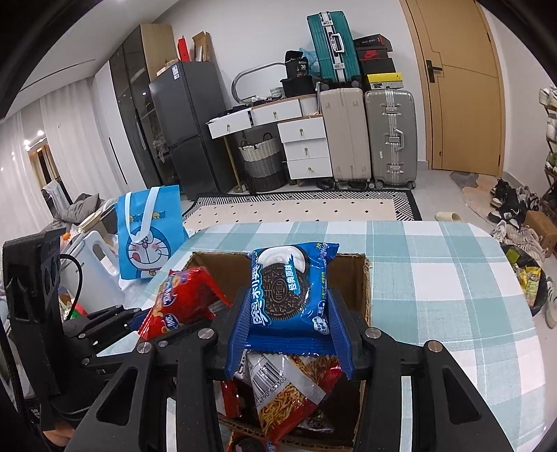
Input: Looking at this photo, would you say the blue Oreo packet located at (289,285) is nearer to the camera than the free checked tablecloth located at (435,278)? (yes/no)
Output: yes
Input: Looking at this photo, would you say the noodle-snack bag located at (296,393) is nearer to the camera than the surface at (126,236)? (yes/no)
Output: yes
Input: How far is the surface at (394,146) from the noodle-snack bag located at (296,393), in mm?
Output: 1623mm
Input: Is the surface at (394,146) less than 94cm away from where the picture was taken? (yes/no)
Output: no
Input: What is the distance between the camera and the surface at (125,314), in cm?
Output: 13.6cm
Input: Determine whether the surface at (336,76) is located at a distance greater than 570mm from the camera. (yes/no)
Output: yes
